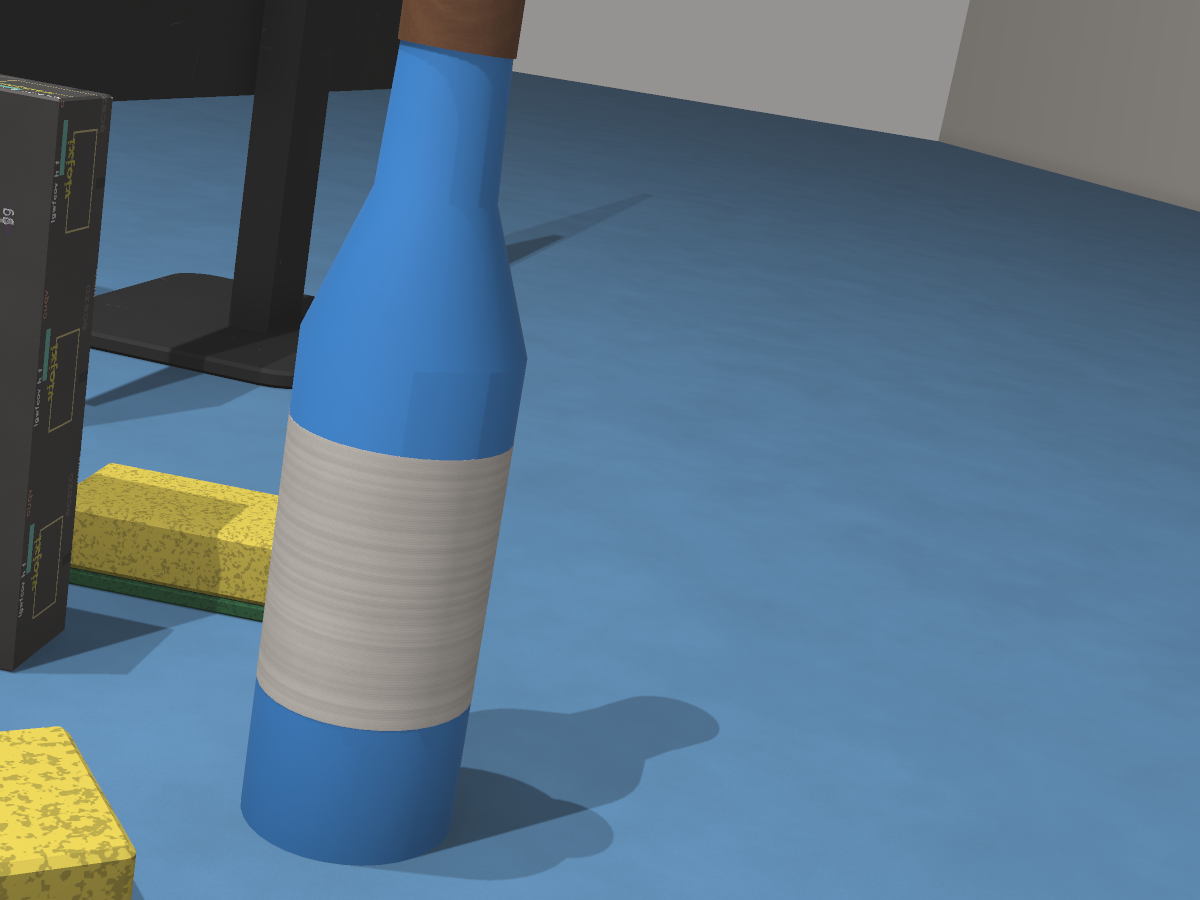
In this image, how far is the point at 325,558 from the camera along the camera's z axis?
411 millimetres

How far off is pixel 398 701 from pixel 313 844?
4.7 centimetres

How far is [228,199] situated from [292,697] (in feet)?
3.825

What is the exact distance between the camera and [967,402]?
1188mm

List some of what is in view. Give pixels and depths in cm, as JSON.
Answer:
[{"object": "monitor", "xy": [279, 157], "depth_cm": 94.2}]

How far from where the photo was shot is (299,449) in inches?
16.25

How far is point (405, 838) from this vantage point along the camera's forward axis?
0.436 m

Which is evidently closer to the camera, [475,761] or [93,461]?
[475,761]

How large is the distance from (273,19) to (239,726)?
546 mm

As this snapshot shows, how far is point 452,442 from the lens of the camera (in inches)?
15.92

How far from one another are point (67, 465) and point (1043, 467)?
26.89 inches

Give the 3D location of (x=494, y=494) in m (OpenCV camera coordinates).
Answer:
(-0.028, 0.012, 0.422)

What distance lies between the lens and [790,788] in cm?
52.2

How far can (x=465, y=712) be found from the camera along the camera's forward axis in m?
0.443

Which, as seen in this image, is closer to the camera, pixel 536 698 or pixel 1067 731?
pixel 536 698

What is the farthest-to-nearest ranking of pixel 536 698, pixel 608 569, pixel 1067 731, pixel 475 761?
pixel 608 569, pixel 1067 731, pixel 536 698, pixel 475 761

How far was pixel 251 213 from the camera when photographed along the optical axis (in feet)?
3.126

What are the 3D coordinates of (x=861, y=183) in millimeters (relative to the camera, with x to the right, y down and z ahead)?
(497, -507, 3060)
